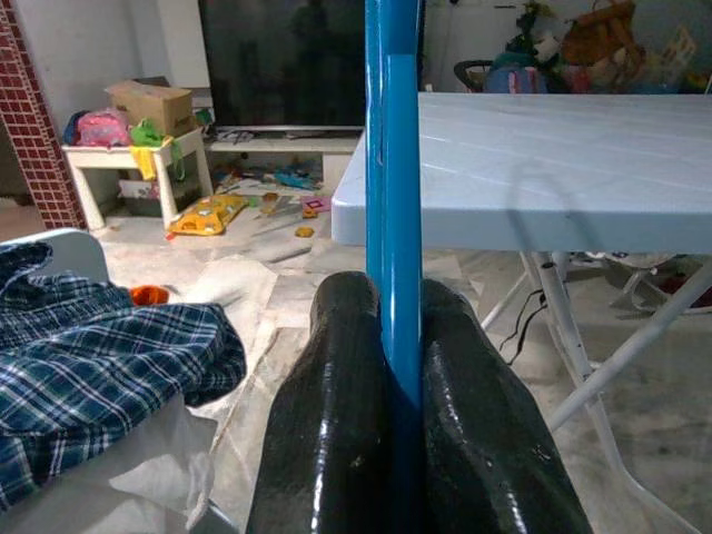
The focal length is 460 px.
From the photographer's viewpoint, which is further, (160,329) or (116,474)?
(160,329)

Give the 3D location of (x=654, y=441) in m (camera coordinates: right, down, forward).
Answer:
(0.679, 0.405, 1.025)

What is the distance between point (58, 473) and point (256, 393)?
945 millimetres

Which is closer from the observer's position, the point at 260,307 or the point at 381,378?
the point at 381,378

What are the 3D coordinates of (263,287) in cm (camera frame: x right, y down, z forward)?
(-35.1, 8.3, 164.1)

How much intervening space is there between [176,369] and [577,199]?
1.218ft

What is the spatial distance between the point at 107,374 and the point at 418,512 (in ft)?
0.944

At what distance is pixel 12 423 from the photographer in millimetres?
249

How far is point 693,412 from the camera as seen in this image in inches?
43.41

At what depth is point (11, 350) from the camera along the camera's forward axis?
0.301 metres

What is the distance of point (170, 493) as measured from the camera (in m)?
0.306

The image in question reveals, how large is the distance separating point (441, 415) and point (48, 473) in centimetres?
28.8

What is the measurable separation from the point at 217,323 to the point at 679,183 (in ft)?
1.524

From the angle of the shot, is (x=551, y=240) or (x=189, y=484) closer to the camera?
(x=189, y=484)

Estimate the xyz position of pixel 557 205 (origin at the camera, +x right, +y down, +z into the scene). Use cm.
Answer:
(17.7, -5.3, 40.0)

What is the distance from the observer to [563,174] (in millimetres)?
480

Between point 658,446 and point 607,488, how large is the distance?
197 millimetres

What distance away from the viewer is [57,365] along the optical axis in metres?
0.283

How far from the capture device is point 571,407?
2.359 feet

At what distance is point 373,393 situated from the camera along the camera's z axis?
61 millimetres

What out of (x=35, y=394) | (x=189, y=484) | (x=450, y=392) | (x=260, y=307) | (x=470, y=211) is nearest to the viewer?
(x=450, y=392)

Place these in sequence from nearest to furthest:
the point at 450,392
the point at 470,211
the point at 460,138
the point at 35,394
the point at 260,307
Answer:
1. the point at 450,392
2. the point at 35,394
3. the point at 470,211
4. the point at 460,138
5. the point at 260,307

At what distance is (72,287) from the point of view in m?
0.388
